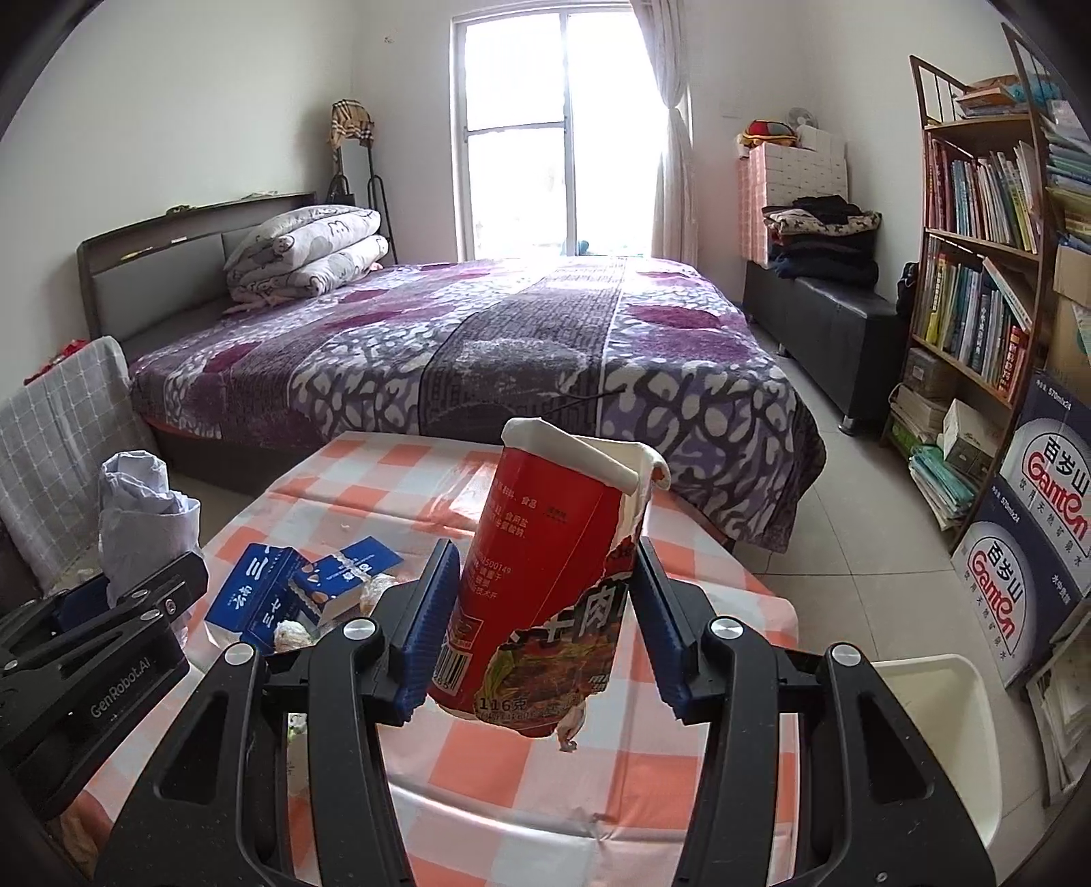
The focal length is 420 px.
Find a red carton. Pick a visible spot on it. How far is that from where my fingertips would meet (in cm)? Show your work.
Where the fingertips would meet: at (549, 562), depth ≈ 12.9 cm
Red carton: at (536, 620), depth ≈ 9.8 cm
Ahead = object depth − fingertip depth = 9.8 − 12.9 = -3.1 cm
Right of the fingertips ≈ -0.3 cm
Down from the fingertips ≈ 0.7 cm
Total distance = √(ahead² + right² + down²) = √((-3.1)² + (-0.3)² + 0.7²) = 3.2 cm
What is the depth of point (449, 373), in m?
0.586
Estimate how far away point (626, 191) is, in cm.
215.3
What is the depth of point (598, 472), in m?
0.099
